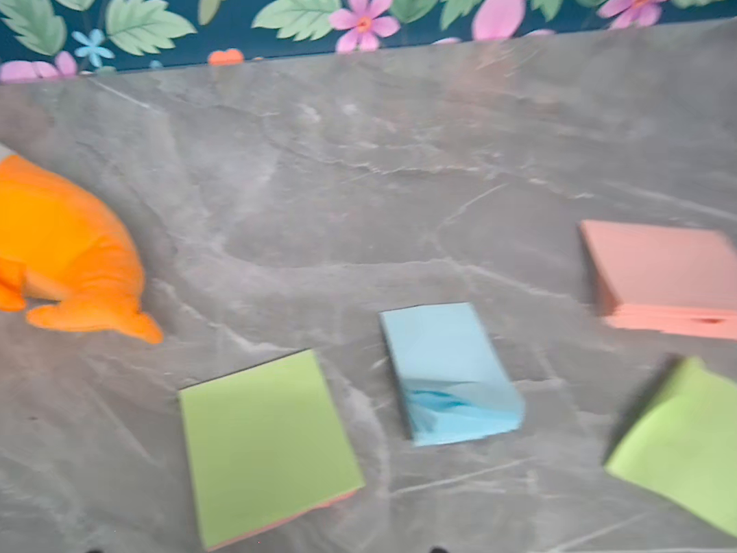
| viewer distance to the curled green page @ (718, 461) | 25 cm. |
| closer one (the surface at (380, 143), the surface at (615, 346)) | The surface at (615, 346). |
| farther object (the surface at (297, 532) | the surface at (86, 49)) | The surface at (86, 49). |
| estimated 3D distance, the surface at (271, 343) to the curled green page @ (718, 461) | 22 cm. |
